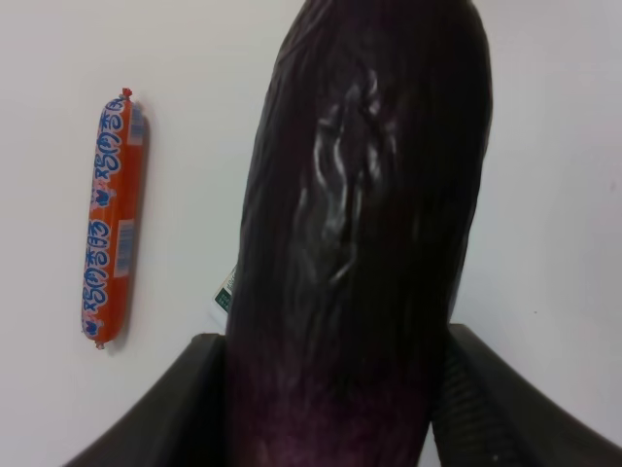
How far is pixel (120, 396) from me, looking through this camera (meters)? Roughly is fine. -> 0.43 meters
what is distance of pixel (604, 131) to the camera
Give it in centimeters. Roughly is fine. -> 29 centimeters
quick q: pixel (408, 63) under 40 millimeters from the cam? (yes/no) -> no
